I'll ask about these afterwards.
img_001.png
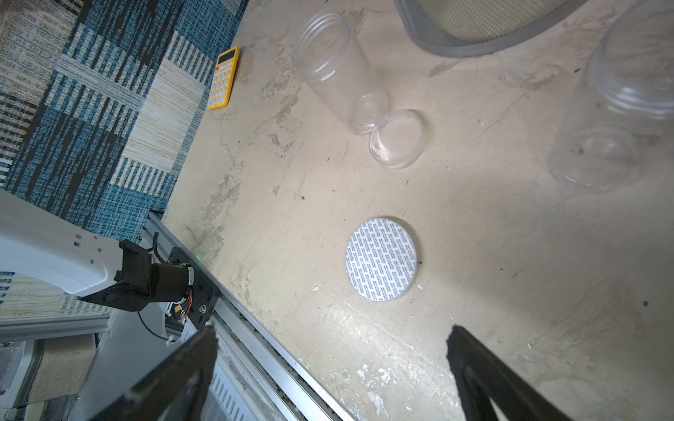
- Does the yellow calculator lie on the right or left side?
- Left
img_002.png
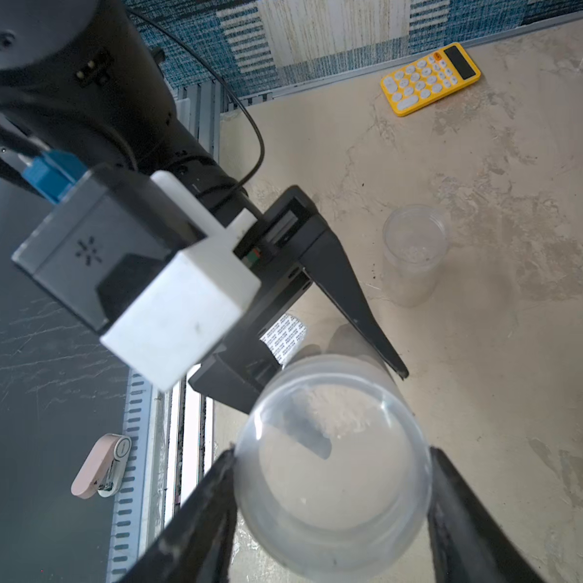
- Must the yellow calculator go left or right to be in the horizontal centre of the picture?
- Left
